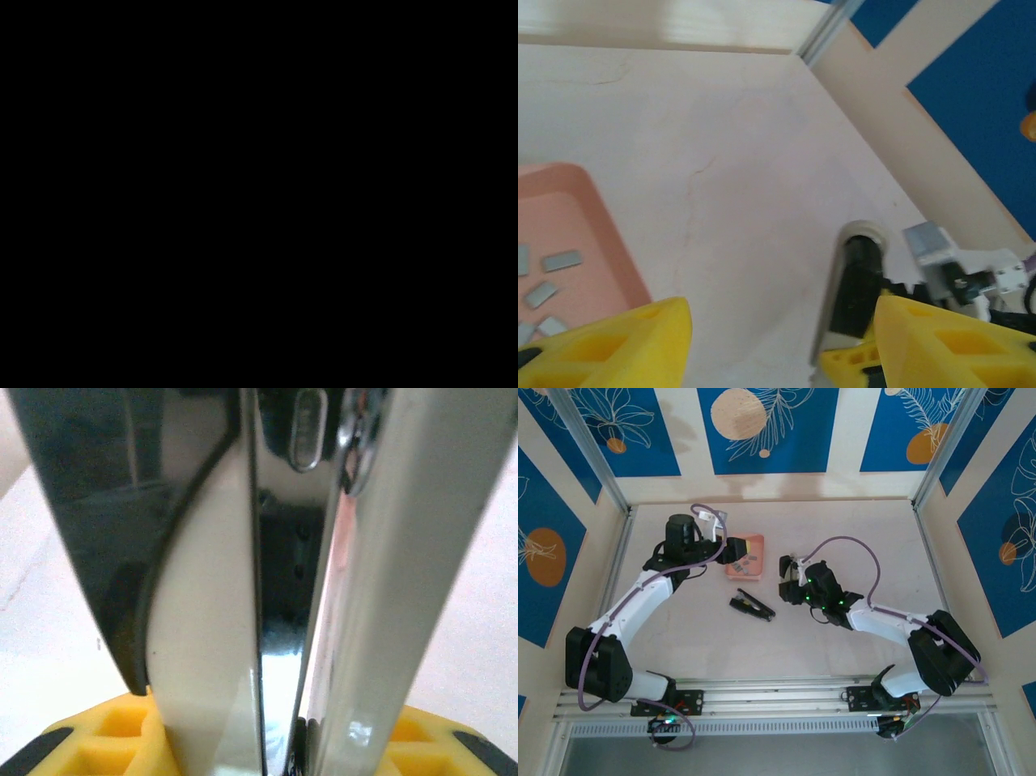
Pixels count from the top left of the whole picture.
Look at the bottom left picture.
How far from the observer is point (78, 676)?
275mm

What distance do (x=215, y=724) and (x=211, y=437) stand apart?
5.0 centimetres

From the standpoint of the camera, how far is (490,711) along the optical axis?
162 mm

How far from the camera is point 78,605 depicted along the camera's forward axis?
12.43 inches

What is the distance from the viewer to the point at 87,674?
0.895 ft

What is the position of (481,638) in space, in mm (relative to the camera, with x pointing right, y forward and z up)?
(126, 177, -32)

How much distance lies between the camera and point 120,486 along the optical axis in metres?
0.04

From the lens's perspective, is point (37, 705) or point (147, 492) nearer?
point (147, 492)

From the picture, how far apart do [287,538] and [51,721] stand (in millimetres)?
308

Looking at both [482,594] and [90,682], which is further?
[90,682]

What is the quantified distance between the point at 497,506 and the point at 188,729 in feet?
0.77

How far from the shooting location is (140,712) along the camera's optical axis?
0.07 m

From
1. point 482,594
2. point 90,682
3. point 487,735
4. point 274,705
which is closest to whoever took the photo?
point 274,705

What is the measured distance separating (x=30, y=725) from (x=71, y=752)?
0.29 meters

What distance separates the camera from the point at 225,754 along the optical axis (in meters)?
0.07

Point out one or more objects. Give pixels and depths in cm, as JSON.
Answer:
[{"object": "cream stapler", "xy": [203, 590], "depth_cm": 4.9}]

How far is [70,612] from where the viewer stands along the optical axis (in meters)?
0.32

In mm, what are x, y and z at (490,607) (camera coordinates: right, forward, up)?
(134, 182, -15)
